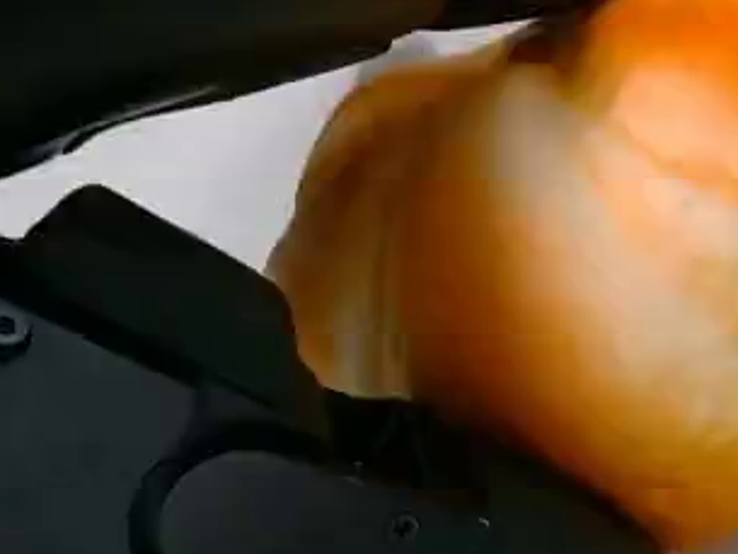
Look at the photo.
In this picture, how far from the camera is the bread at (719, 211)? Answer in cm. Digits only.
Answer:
9.5
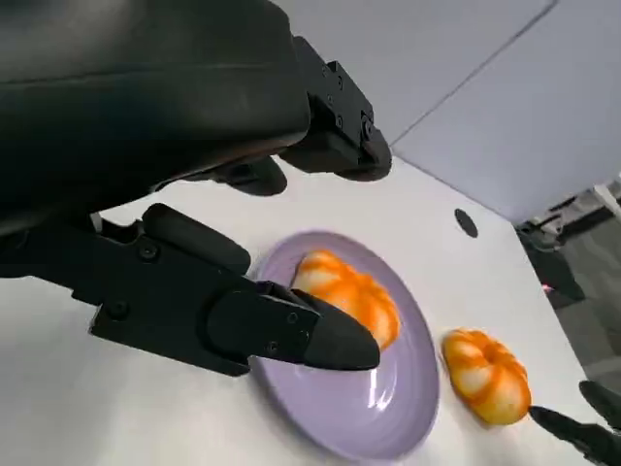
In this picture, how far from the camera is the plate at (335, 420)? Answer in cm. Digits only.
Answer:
29.0
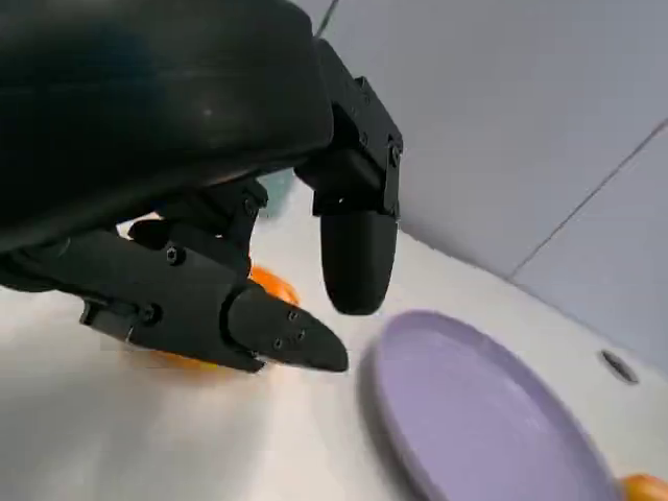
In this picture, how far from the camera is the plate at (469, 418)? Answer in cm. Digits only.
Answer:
30.1
